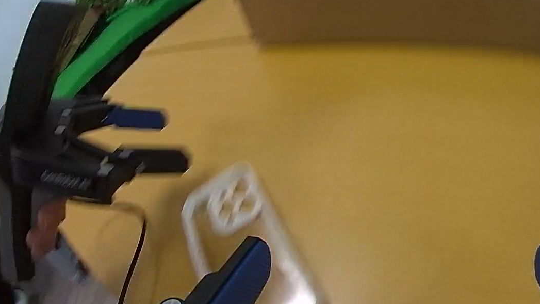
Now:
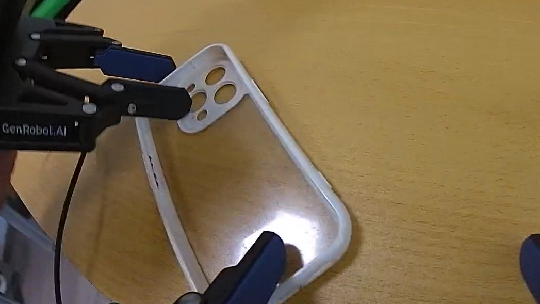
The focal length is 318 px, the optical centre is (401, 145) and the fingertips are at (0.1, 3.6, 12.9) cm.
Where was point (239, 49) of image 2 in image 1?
[258, 164]
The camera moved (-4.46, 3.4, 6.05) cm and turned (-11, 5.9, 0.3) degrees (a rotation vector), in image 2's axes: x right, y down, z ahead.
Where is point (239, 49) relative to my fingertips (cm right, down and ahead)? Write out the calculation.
In image 1: (258, 164)
Lens distortion: too large to triangulate
Depth ≈ 17.9 cm
Right of the camera ≈ -10.4 cm
Down from the camera ≈ -6.2 cm
Offset = (right, down, depth) - fingertips = (-10.4, -6.2, 17.9) - (0.1, 3.6, 12.9) = (-10.5, -9.8, 5.0) cm
Is that point where the fingertips would close? no
